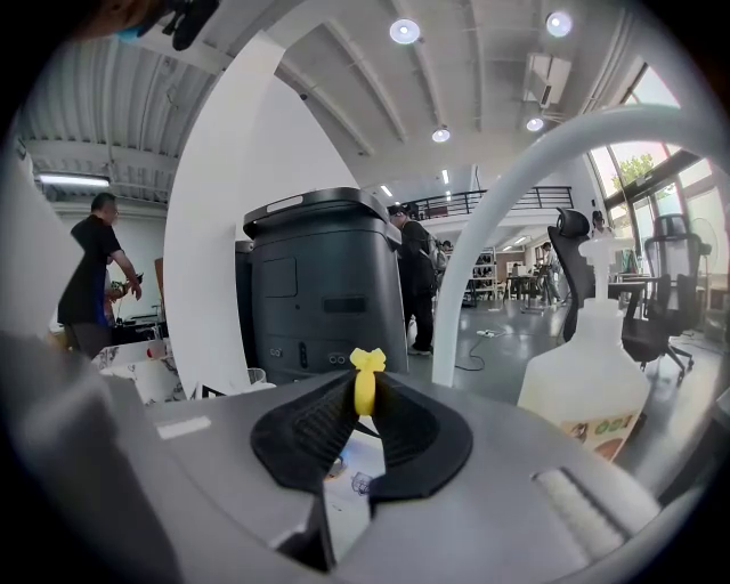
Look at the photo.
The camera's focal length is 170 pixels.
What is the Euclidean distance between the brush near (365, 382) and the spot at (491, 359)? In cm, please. 182.7 centimetres.
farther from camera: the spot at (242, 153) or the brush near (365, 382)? The spot at (242, 153).
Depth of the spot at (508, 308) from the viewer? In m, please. 3.200 metres.
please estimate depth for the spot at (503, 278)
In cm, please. 464.2 centimetres.
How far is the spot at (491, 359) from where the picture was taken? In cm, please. 134.5 centimetres.
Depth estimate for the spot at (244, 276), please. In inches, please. 26.9 inches.
